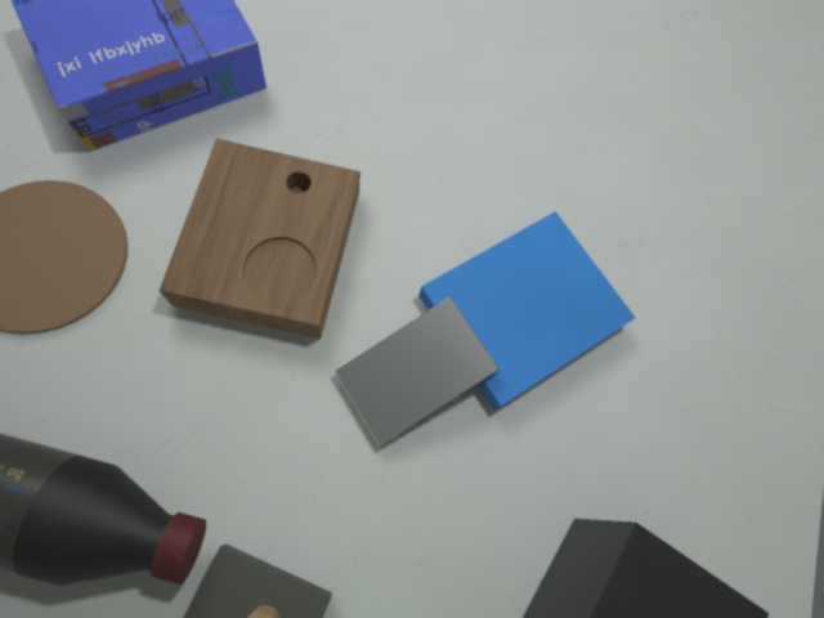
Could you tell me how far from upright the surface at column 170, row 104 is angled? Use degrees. 0°.
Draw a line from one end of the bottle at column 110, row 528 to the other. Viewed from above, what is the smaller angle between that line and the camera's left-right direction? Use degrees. 15°.
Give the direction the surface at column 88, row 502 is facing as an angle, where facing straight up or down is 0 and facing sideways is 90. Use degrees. 34°.
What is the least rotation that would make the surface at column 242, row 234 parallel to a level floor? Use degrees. 0°.
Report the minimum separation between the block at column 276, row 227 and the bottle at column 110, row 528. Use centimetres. 9 cm.
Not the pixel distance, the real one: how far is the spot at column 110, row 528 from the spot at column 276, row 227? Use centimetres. 17 cm.
